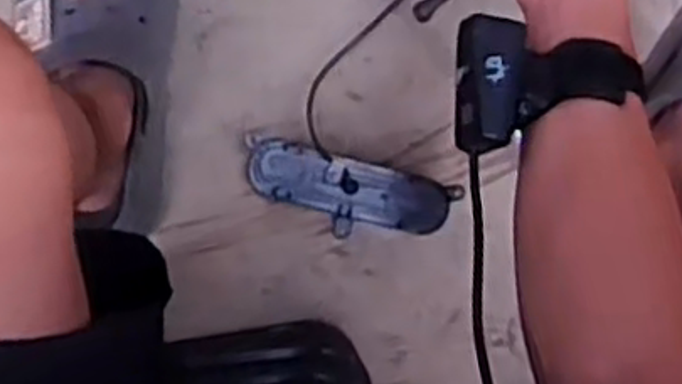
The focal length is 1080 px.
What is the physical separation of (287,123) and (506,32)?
0.30 m

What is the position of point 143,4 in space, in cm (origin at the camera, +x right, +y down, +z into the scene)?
(-13.9, -13.3, 76.6)

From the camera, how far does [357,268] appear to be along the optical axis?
839mm

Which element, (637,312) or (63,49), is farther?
(63,49)

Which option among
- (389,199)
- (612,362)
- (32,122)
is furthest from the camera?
(389,199)

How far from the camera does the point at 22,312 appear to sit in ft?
1.29

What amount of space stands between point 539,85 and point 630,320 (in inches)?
5.33

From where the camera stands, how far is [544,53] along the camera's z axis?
564mm

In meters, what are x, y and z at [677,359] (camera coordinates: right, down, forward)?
(0.150, 0.074, 0.473)

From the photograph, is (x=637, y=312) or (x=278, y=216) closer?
(x=637, y=312)

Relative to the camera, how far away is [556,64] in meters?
0.56

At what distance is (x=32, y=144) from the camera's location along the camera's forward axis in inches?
15.30

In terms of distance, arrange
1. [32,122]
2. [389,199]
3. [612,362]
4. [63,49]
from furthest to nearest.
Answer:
[389,199] → [63,49] → [612,362] → [32,122]

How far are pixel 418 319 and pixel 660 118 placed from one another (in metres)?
0.24

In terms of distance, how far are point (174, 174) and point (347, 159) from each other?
0.13m

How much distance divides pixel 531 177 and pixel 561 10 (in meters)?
0.09

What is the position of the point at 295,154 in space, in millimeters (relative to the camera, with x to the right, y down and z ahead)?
(-34, -28, 802)

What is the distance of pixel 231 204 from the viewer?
837 mm

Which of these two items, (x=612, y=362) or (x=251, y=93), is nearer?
(x=612, y=362)

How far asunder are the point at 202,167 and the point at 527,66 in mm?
343

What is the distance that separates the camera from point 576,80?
552 millimetres

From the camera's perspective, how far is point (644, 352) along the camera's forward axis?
47.8 cm

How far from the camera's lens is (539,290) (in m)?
0.53
